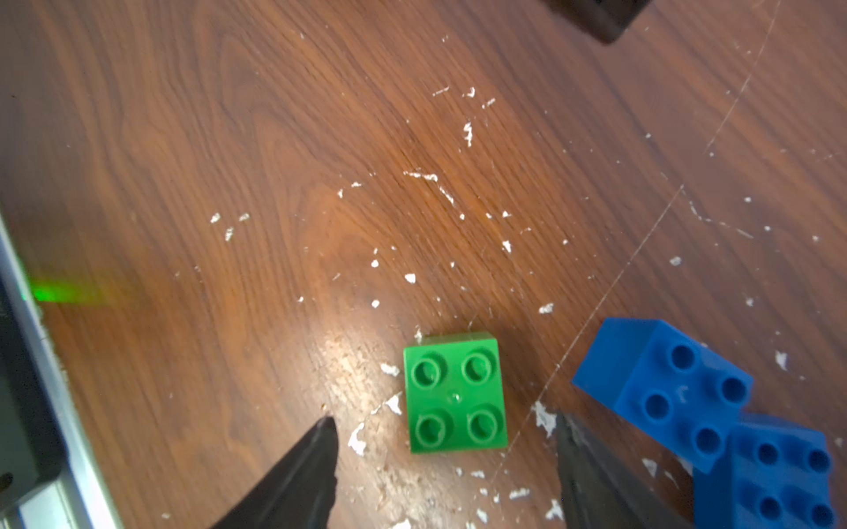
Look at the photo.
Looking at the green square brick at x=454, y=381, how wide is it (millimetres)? 33
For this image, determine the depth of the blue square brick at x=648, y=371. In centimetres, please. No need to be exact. 10
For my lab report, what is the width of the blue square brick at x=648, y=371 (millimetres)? 31
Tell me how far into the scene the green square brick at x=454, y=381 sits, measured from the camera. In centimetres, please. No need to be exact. 10
